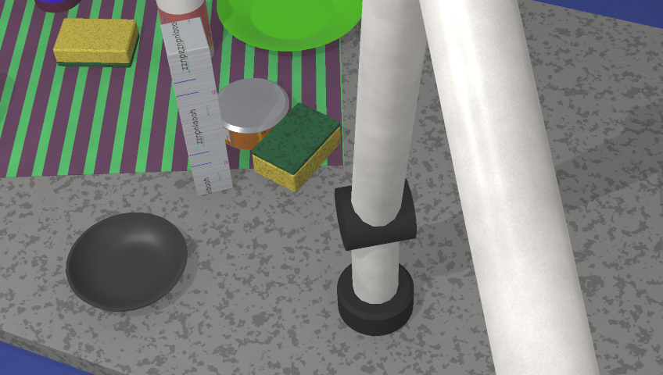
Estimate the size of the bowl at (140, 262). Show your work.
True size ~ 11.8 cm
Opposite edges: (66, 262), (186, 262)
Size in pixels = 186 - 66 = 120 px
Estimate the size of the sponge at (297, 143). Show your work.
True size ~ 9.2 cm
Opposite edges: (267, 177), (324, 115)
Size in pixels = sqrt((324 - 267)**2 + (177 - 115)**2) = 84 px
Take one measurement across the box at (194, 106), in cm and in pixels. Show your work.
True size ~ 3.7 cm
Opposite edges: (179, 110), (217, 102)
Size in pixels = sqrt((217 - 179)**2 + (110 - 102)**2) = 39 px
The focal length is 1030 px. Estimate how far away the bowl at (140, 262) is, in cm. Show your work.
Distance = focal length * true size / size in pixels = 1030 * 11.8 / 120 = 101.3 cm
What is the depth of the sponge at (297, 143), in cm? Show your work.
Distance = focal length * true size / size in pixels = 1030 * 9.2 / 84 = 112.8 cm
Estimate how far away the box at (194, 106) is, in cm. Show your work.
Distance = focal length * true size / size in pixels = 1030 * 3.7 / 39 = 97.7 cm
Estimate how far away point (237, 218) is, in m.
1.073
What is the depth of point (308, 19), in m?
1.264
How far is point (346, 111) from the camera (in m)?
1.167
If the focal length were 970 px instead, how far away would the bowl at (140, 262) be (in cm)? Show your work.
Distance = focal length * true size / size in pixels = 970 * 11.8 / 120 = 95.4 cm
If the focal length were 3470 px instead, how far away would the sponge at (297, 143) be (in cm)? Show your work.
Distance = focal length * true size / size in pixels = 3470 * 9.2 / 84 = 380.0 cm
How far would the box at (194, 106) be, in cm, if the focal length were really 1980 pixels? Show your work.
Distance = focal length * true size / size in pixels = 1980 * 3.7 / 39 = 187.8 cm
